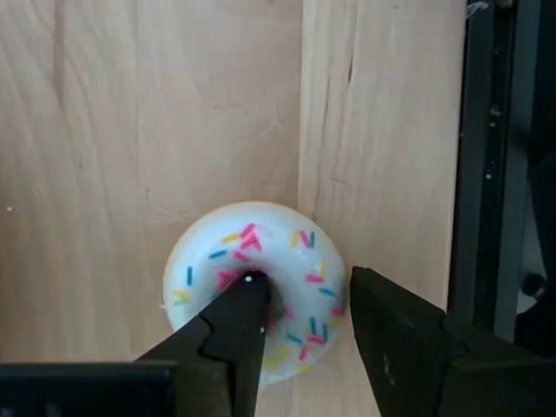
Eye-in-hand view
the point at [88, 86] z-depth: 0.11 meters
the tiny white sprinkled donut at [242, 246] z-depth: 0.10 meters
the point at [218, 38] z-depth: 0.11 meters
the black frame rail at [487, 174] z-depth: 0.11 meters
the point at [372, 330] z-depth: 0.09 meters
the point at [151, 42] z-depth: 0.11 meters
